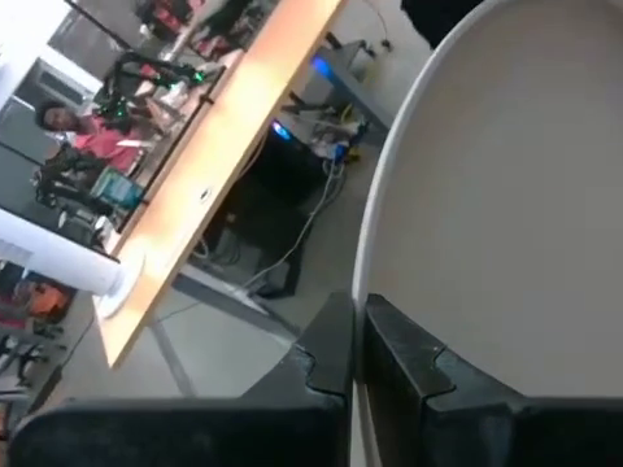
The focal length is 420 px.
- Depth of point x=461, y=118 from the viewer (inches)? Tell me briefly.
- The camera sees point x=461, y=118 at a depth of 5.0 in.
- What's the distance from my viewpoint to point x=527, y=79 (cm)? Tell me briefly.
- From where the picture was taken, point x=527, y=79 is about 14.2 cm away.
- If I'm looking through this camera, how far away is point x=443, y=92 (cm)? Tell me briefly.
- The estimated depth of point x=443, y=92 from the camera is 12.3 cm.
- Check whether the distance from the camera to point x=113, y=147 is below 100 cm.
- no
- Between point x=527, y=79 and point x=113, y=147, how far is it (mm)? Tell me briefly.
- The real-world distance between point x=113, y=147 and point x=527, y=79 is approximately 2398 mm.
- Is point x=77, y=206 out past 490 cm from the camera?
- no
